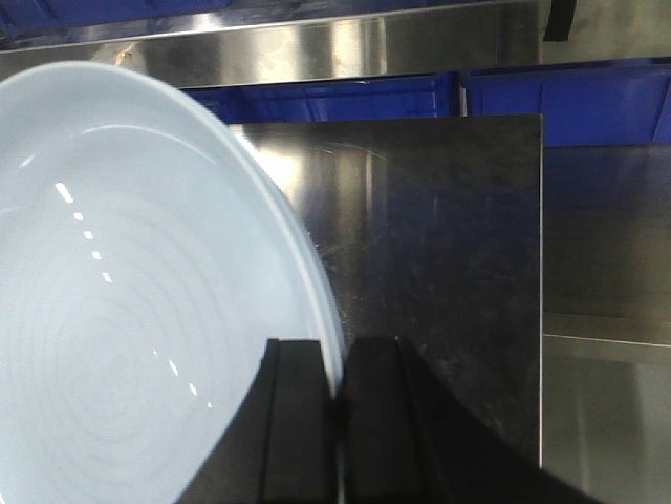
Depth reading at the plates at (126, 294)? Around 17.3 cm.
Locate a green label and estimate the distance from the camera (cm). Not in the image.
